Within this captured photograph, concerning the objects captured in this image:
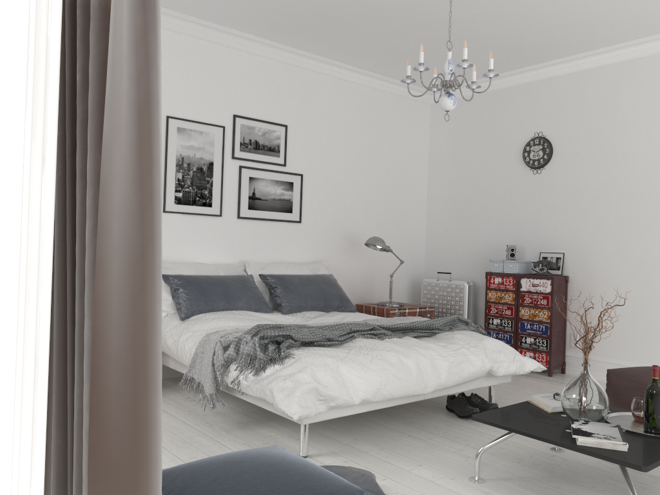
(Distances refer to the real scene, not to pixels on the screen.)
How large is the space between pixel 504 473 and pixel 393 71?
4392 mm

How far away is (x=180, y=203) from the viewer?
4.88 meters

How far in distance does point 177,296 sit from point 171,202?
93 centimetres

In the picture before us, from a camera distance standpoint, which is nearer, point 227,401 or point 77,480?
point 77,480

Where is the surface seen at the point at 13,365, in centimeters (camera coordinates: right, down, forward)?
(-30, 11, 54)

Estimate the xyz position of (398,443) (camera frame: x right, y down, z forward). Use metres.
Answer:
(0.40, 1.13, 3.30)

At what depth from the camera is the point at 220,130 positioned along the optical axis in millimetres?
5100

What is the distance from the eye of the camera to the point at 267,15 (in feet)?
15.5

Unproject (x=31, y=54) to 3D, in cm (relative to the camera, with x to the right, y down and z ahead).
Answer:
(-29, -19, 55)

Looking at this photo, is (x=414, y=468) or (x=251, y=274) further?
(x=251, y=274)

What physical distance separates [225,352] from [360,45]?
328 centimetres

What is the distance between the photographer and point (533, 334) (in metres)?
5.43

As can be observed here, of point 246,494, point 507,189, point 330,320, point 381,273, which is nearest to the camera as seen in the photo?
point 246,494

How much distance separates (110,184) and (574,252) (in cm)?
541

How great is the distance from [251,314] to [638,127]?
12.2 feet

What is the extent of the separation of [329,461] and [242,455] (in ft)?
3.97

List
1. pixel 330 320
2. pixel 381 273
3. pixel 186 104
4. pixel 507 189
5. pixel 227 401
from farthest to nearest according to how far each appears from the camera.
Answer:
pixel 381 273 → pixel 507 189 → pixel 186 104 → pixel 330 320 → pixel 227 401

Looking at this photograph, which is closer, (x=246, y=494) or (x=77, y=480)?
(x=77, y=480)

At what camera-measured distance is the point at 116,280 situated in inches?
27.7

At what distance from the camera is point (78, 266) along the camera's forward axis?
2.82 ft

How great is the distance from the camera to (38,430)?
613 mm

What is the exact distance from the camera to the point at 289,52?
18.1 ft

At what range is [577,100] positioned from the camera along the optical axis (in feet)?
17.9
